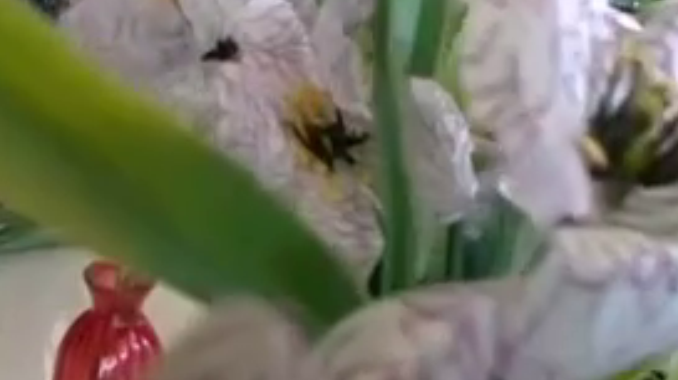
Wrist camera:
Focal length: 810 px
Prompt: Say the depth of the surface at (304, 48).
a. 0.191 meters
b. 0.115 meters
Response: b. 0.115 meters

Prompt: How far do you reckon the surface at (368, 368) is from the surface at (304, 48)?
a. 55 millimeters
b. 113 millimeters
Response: a. 55 millimeters

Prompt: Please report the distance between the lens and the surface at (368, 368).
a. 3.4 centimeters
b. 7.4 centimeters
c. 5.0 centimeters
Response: b. 7.4 centimeters

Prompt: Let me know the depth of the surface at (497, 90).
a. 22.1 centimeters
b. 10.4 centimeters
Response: b. 10.4 centimeters

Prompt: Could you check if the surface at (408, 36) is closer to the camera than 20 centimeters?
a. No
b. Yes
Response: b. Yes

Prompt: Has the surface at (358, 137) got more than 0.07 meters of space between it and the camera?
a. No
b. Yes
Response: b. Yes

